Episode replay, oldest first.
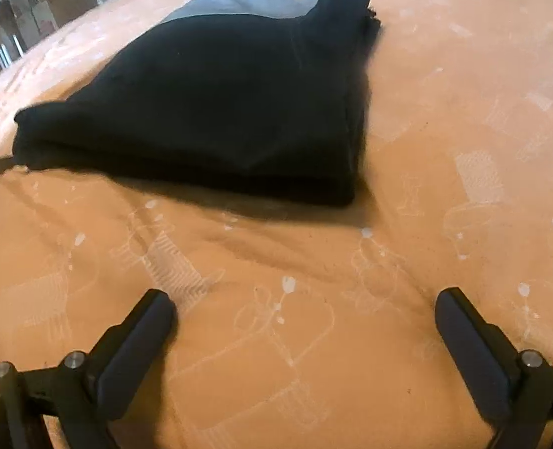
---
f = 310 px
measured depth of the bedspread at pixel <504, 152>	15.1 centimeters
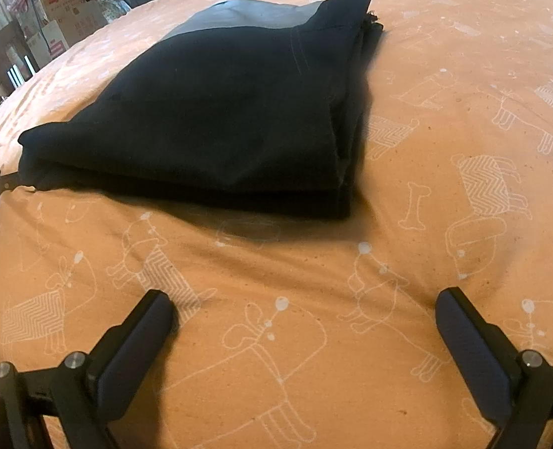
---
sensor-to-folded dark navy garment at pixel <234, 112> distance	16.6 centimeters
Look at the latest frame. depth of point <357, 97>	17.7 centimeters
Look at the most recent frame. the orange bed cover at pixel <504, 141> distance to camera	14.3 centimeters
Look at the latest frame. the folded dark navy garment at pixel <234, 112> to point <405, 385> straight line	15.7 centimeters
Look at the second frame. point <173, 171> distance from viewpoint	14.8 centimeters
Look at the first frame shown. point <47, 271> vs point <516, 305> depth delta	3.9 centimeters
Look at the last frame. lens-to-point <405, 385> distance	8.9 centimeters
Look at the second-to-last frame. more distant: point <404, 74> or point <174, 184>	point <404, 74>
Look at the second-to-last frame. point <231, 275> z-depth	13.1 centimeters
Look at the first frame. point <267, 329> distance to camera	11.5 centimeters
